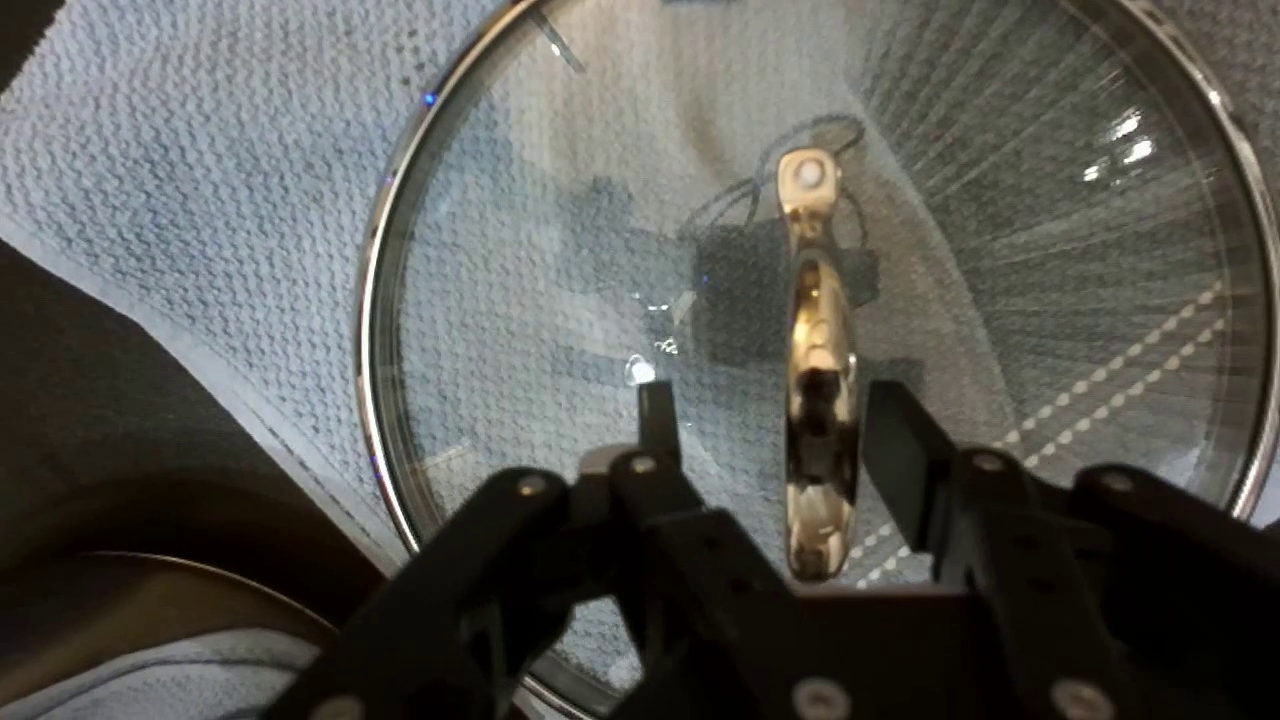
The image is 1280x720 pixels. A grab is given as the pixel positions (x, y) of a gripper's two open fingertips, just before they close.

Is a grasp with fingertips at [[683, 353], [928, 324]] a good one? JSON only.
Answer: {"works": true}

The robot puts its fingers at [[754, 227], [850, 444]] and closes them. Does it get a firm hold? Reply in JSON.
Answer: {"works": false, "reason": "finger_hits_object"}

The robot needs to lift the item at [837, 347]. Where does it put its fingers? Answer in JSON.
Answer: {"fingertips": [[730, 336], [881, 335]]}

